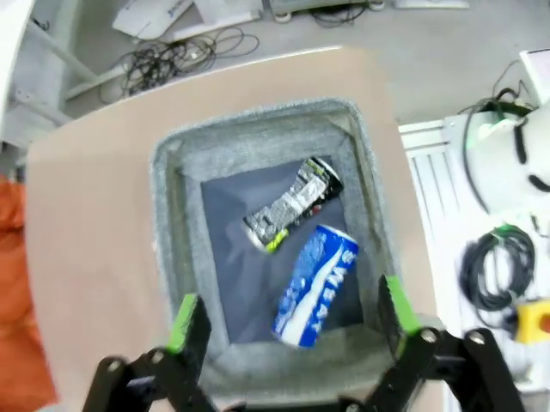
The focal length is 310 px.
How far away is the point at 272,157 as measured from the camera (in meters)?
0.364

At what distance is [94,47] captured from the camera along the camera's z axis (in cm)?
154.2

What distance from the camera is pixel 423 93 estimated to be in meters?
1.217

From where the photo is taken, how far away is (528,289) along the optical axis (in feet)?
1.414

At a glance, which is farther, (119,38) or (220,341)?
(119,38)

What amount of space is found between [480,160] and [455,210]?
96mm

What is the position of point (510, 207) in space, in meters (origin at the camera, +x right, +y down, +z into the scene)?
(0.373, -0.006, 0.395)

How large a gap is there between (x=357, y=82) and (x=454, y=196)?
0.262 meters

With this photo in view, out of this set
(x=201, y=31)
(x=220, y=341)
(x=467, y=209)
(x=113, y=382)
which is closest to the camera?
(x=113, y=382)

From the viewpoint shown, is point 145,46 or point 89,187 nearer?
point 89,187

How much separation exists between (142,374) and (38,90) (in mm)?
1997

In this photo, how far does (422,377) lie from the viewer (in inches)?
2.91

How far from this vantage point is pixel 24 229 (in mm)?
419

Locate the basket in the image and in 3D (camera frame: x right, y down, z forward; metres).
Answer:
[259, 122], at (-0.018, -0.096, 0.326)

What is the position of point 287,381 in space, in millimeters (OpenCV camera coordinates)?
(13, 181, 297)

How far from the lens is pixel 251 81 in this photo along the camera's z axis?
39.3 cm

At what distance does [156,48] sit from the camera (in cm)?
145.5

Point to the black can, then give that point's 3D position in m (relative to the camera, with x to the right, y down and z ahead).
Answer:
(287, 207), at (0.012, -0.004, 0.322)

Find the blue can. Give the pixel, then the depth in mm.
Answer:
(316, 282), 304 mm

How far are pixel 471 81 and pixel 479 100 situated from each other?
0.344 ft
